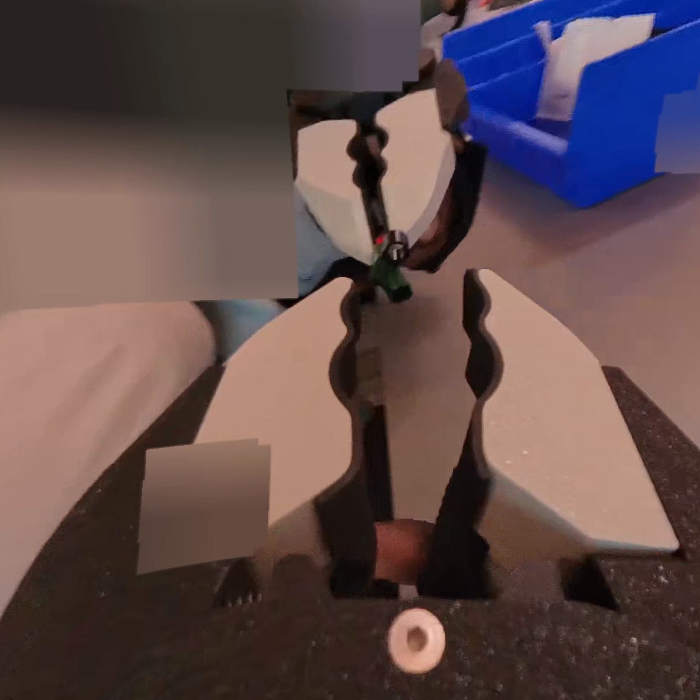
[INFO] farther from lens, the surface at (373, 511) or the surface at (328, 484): the surface at (373, 511)
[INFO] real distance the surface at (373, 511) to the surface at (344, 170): 6.0 inches
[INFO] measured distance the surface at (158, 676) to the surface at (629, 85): 13.3 inches
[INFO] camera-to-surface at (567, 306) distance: 10.1 inches
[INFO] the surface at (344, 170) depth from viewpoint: 6.7 inches
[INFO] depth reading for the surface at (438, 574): 7.0 inches
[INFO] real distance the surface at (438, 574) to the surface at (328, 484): 5.0 inches
